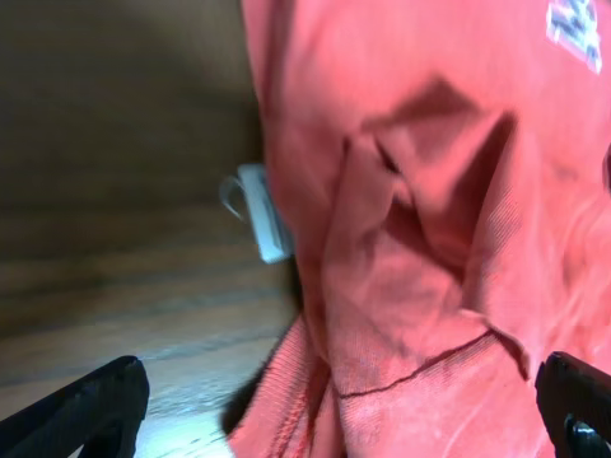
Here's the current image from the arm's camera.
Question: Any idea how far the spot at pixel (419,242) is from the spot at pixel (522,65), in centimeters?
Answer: ~10.7 centimeters

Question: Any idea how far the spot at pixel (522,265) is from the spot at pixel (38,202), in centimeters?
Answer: ~14.1 centimeters

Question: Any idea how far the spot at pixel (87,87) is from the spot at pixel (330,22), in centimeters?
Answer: ~7.9 centimeters

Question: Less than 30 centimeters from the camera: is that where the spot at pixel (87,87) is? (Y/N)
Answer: Y

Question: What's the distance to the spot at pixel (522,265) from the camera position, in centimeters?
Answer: ~12.3 centimeters

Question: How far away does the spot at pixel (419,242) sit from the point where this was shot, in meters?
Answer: ~0.144 meters

